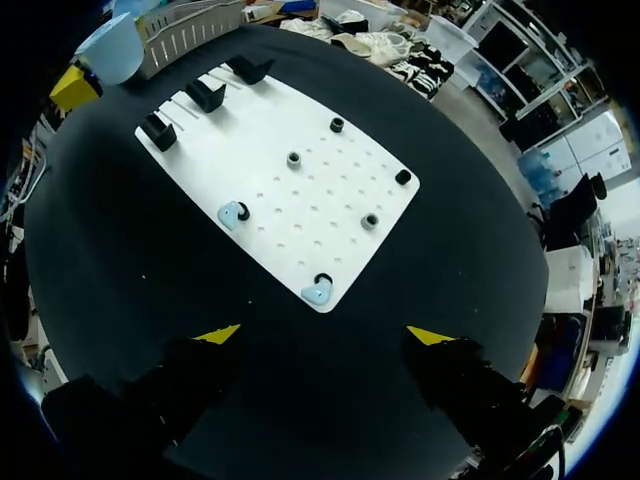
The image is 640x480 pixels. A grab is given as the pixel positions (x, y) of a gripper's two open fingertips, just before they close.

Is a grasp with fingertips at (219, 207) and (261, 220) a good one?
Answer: Yes

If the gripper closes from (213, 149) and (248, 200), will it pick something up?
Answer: No

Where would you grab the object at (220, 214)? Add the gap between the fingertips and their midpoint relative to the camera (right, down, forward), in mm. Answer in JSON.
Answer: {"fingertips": [[217, 192], [262, 256]], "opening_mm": 63, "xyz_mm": [-64, -21, 145]}

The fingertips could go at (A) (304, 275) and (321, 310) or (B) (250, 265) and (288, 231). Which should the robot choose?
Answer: A

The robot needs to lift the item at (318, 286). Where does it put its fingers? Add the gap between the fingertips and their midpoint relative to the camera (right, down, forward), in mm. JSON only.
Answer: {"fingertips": [[304, 269], [323, 315]], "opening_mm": 36, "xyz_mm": [-8, 30, 148]}

